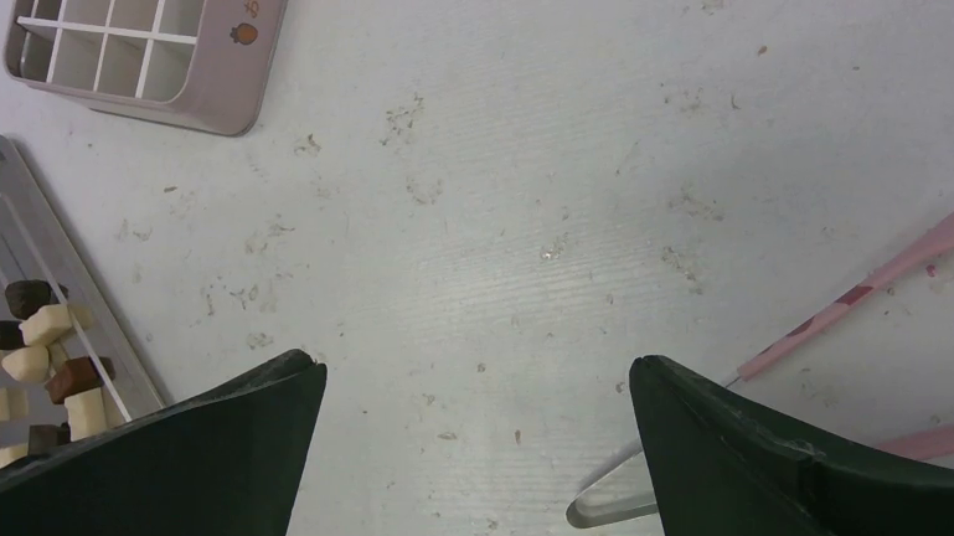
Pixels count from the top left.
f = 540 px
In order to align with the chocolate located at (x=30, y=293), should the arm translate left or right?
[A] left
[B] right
[A]

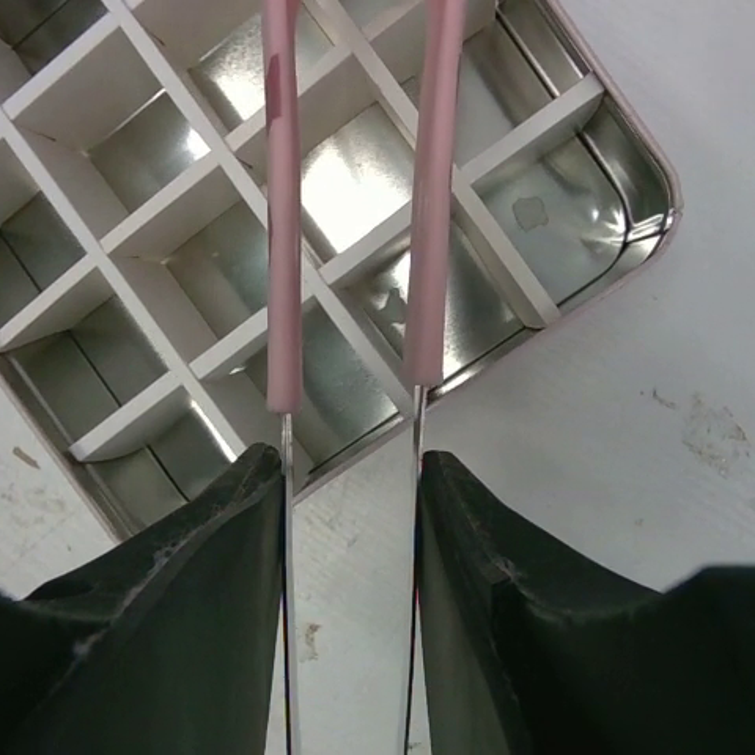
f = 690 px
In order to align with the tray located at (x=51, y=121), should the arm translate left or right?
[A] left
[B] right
[A]

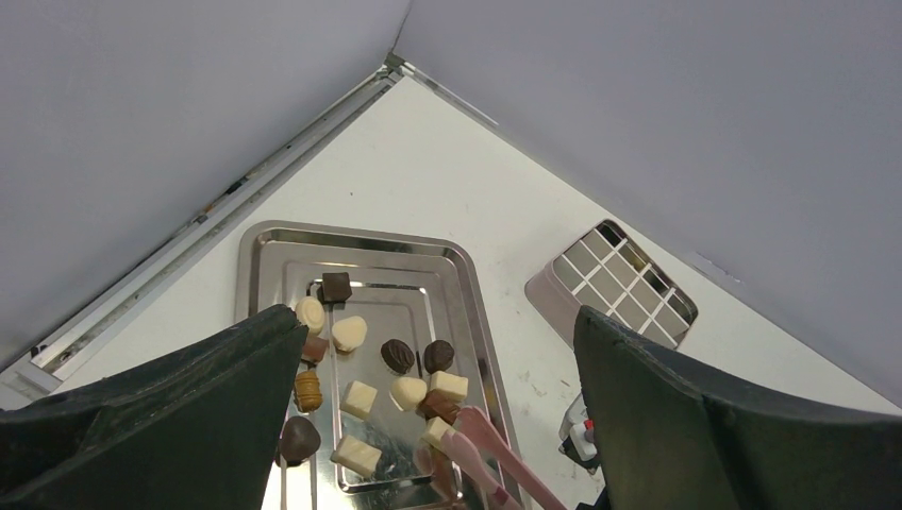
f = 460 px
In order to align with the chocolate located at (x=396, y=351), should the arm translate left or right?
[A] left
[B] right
[A]

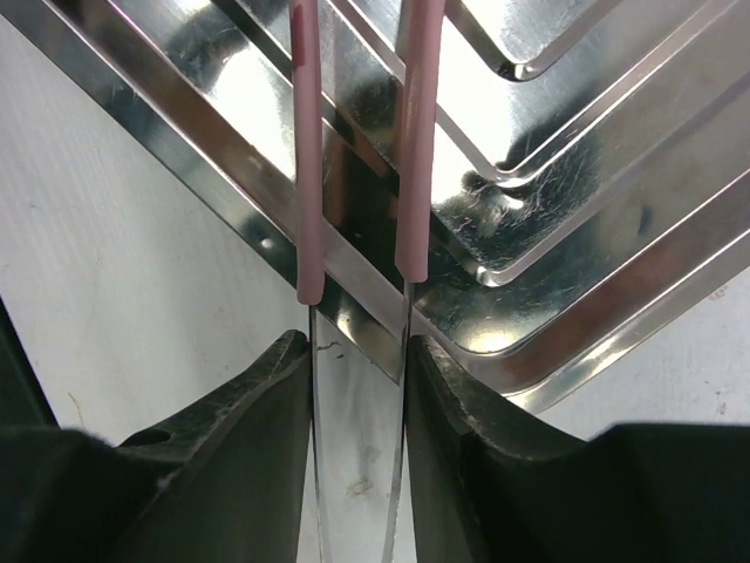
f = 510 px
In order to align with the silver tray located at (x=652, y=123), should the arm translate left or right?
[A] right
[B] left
[A]

